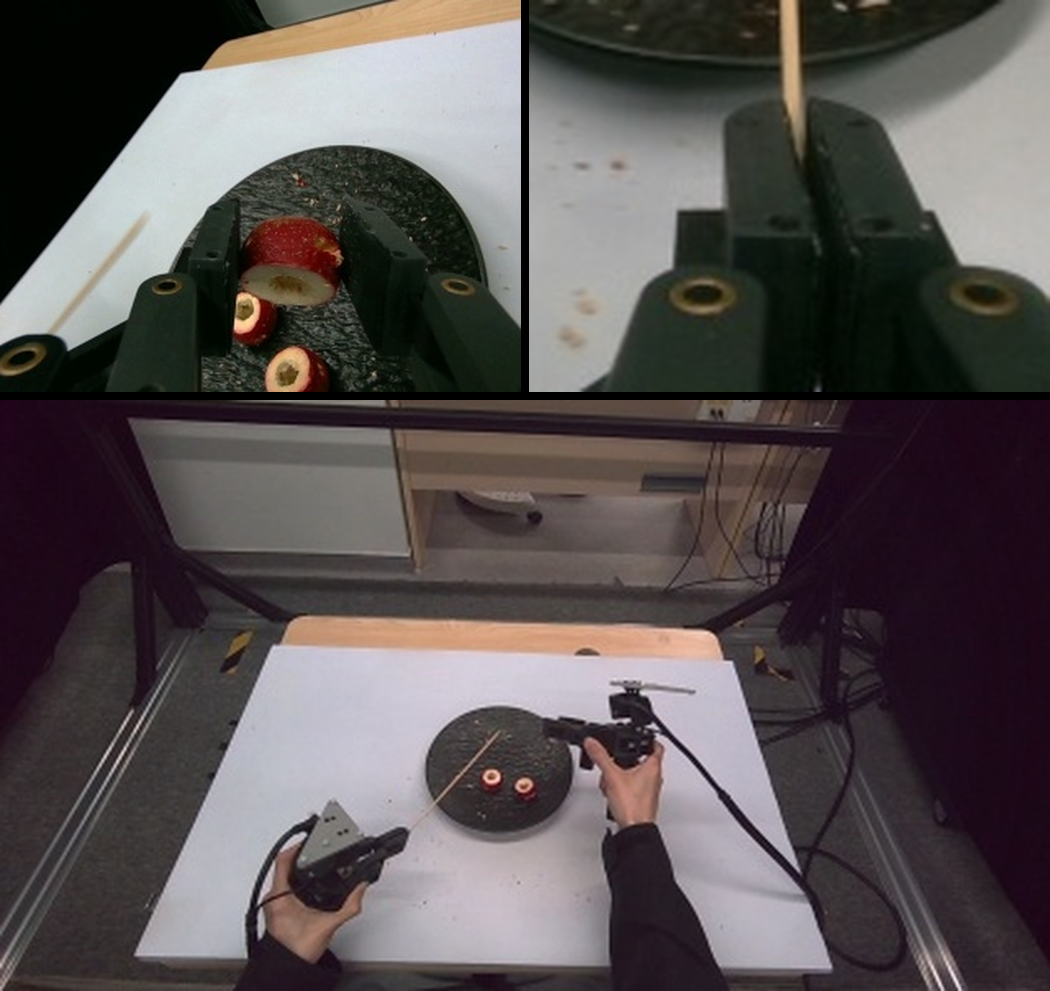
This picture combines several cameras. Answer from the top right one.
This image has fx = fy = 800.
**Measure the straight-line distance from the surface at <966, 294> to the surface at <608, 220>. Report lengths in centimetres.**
12.6 cm.

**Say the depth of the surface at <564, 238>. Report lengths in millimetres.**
182 mm.

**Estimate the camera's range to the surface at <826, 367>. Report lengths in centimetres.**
8.7 cm.

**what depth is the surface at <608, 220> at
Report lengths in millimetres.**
187 mm.

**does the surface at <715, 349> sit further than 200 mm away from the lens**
No.

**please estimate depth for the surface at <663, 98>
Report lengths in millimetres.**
210 mm.

